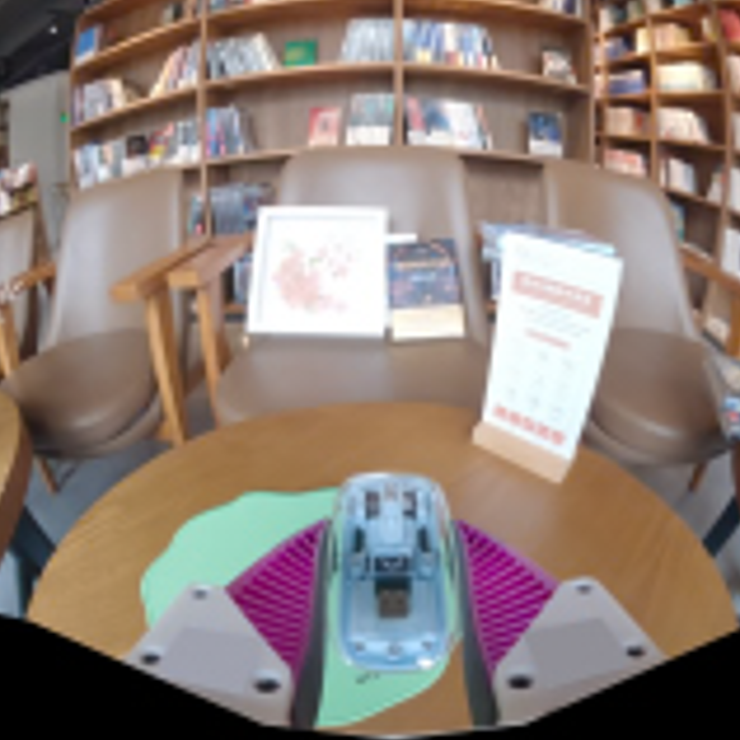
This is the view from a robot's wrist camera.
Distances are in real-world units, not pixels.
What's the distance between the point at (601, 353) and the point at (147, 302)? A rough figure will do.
738 mm.
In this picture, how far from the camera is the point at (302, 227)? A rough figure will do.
891 mm.
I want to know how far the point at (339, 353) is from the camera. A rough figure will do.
802 mm.
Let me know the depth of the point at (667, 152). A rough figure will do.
2005 mm.
